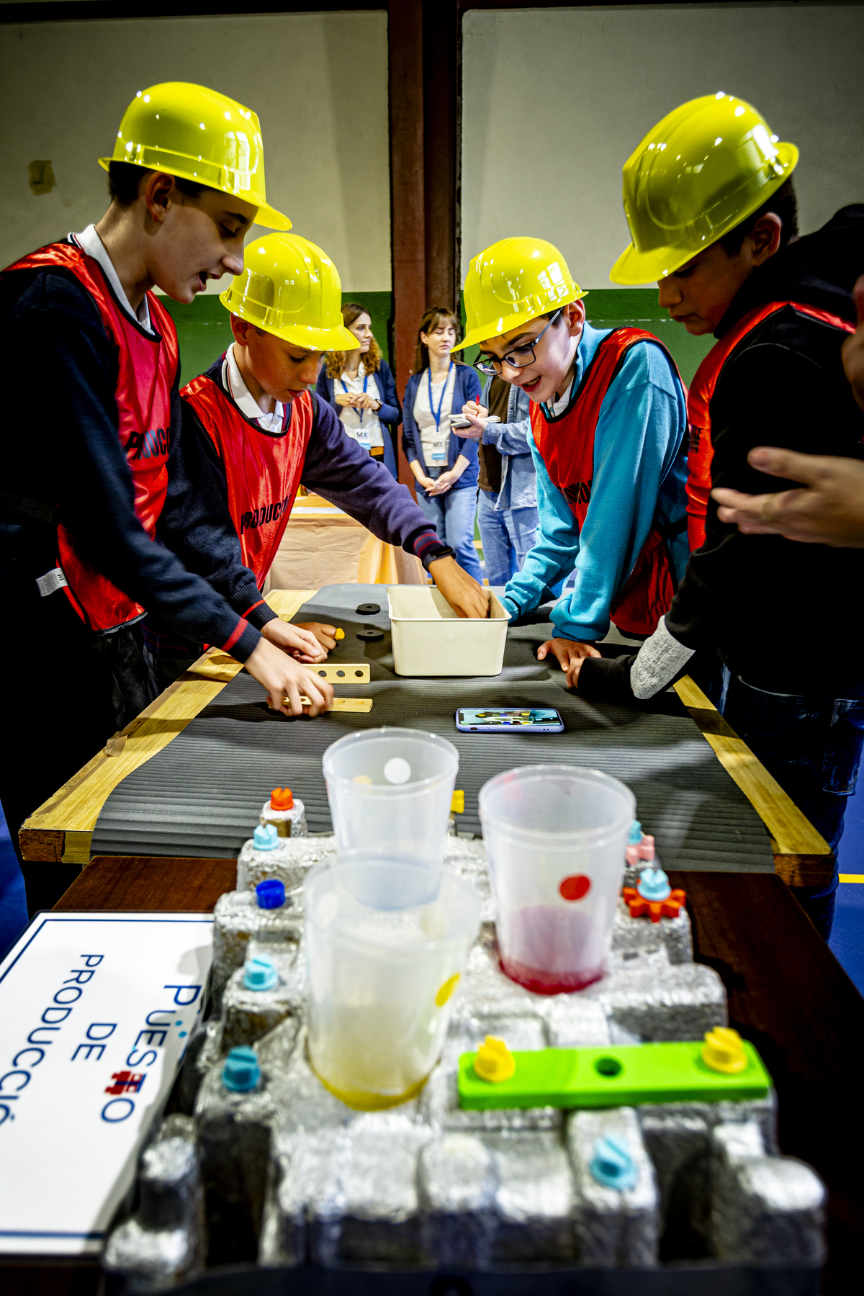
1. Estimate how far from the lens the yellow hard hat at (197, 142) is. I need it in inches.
~43.4 inches.
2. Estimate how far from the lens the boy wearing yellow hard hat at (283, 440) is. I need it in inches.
~63.3 inches.
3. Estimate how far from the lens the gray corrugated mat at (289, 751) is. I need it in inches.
~44.0 inches.
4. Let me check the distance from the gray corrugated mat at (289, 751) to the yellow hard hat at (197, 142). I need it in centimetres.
~77.8 centimetres.
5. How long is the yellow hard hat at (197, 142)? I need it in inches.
~10.0 inches.
